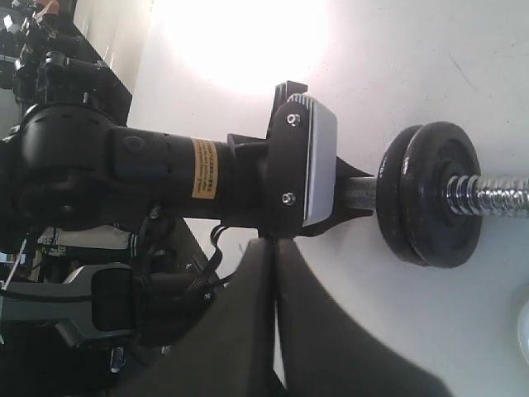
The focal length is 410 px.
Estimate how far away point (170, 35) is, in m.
0.879
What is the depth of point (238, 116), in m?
0.580
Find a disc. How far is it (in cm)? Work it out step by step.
Position in the image: (440, 153)
Edge pixels: (438, 122), (442, 267)
Size in pixels = sqrt((442 - 438)**2 + (267 - 122)**2) = 145 px
Real size ~ 7.8 cm
Distance = focal length * real size / size in pixels = 410 * 7.8 / 145 = 22.1 cm
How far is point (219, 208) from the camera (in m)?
0.272
